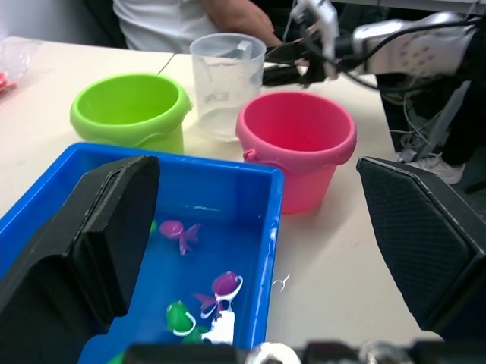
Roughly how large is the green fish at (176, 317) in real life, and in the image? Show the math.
Actual span: about 2.5 cm
Edge pixels: (168, 306), (188, 333)
Span in pixels = sqrt((188 - 168)^2 + (333 - 306)^2) = 34 px
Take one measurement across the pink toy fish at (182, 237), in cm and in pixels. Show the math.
Actual span: about 3.2 cm
Edge pixels: (163, 235), (197, 240)
Span in pixels = sqrt((197 - 163)^2 + (240 - 235)^2) = 34 px
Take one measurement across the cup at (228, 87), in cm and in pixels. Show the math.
Actual span: about 8.7 cm
Edge pixels: (195, 87), (260, 87)
Span in pixels = 260 - 195 = 65 px
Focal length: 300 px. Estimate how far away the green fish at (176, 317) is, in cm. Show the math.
Depth = focal length * actual span / span in pixels = 300 * 2.5 / 34 = 22.1 cm
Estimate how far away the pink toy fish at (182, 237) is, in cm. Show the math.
Depth = focal length * actual span / span in pixels = 300 * 3.2 / 34 = 28.2 cm
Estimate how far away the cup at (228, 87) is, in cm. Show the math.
Depth = focal length * actual span / span in pixels = 300 * 8.7 / 65 = 40.2 cm
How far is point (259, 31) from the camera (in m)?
0.913
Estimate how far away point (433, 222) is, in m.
0.064
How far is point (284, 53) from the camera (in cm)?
41.5
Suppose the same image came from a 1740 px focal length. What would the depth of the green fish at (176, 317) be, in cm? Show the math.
Depth = focal length * actual span / span in pixels = 1740 * 2.5 / 34 = 127.9 cm
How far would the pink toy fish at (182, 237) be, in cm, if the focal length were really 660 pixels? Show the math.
Depth = focal length * actual span / span in pixels = 660 * 3.2 / 34 = 62.1 cm
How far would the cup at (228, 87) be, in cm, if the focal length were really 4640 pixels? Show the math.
Depth = focal length * actual span / span in pixels = 4640 * 8.7 / 65 = 621.0 cm
